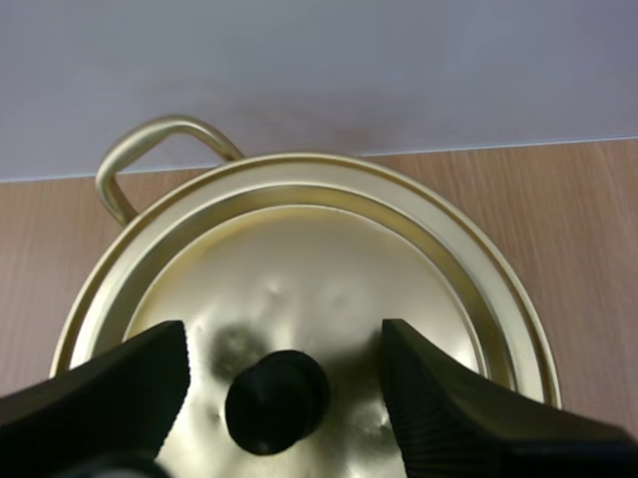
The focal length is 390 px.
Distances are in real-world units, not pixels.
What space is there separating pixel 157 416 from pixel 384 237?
9.0cm

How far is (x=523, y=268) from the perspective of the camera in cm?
19.5

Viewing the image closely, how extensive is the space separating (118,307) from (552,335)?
0.193 metres

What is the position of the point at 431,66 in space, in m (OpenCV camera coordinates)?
(0.040, -0.065, 0.145)

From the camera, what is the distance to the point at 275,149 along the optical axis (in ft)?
0.722

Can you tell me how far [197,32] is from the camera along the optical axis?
0.415 ft

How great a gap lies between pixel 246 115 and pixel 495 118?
11.8 cm

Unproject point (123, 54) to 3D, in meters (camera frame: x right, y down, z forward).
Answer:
(-0.073, -0.066, 0.137)

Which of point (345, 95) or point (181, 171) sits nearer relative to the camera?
point (345, 95)

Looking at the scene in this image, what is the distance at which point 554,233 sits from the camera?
0.643 ft

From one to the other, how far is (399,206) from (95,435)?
0.105 m

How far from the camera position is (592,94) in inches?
6.44

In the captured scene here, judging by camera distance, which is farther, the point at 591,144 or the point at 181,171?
the point at 181,171

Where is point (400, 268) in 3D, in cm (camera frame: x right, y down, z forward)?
(2.6, 1.1, 13.6)

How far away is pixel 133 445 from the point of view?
0.095 metres

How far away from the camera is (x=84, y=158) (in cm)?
22.8

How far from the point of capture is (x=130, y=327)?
5.69 inches

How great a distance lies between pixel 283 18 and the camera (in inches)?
4.78

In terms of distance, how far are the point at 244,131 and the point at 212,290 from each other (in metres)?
0.094

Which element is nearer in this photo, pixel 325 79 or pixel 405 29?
pixel 405 29

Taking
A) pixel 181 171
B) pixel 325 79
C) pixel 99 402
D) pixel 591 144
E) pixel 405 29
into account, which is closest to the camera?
pixel 99 402

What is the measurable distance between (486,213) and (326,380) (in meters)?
0.129

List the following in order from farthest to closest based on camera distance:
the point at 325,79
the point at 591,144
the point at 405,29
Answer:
the point at 591,144, the point at 325,79, the point at 405,29
